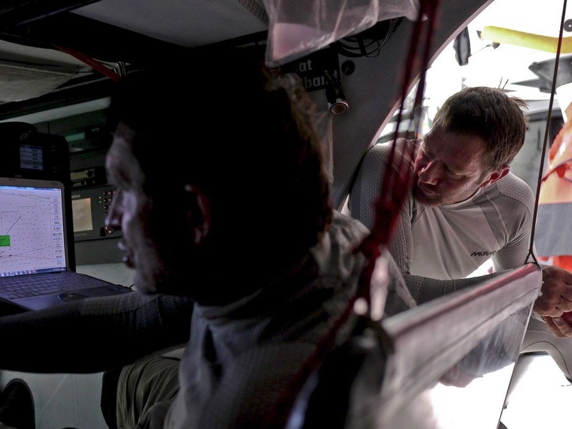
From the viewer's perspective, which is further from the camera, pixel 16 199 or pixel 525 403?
pixel 525 403

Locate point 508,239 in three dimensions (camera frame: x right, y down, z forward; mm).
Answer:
(711, 82, 1645)

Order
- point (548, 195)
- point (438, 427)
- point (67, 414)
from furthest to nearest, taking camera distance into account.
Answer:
1. point (548, 195)
2. point (67, 414)
3. point (438, 427)

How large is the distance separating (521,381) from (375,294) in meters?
1.73

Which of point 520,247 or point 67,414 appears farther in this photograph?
point 67,414

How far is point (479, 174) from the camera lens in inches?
56.7

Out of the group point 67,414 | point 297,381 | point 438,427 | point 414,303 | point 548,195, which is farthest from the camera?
point 548,195

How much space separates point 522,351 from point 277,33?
58.7 inches

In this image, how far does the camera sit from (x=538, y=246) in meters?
2.59

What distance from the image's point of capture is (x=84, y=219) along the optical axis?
2.15m

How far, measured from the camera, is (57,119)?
87.9 inches

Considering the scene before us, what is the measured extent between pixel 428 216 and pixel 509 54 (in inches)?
62.1

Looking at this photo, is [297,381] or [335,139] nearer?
[297,381]

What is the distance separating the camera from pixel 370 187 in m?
1.49

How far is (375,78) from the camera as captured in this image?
1.58 meters

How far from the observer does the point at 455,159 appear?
1.36 metres

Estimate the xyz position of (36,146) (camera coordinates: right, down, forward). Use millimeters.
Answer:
(-805, -219, 1645)

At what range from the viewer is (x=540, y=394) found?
1943mm

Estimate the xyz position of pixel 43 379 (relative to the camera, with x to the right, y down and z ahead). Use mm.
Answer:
(-989, 672, 2072)

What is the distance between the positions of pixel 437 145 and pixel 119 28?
953mm

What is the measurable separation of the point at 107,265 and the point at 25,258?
0.66 meters

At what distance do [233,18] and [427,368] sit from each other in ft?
4.09

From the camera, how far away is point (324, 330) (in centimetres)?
53
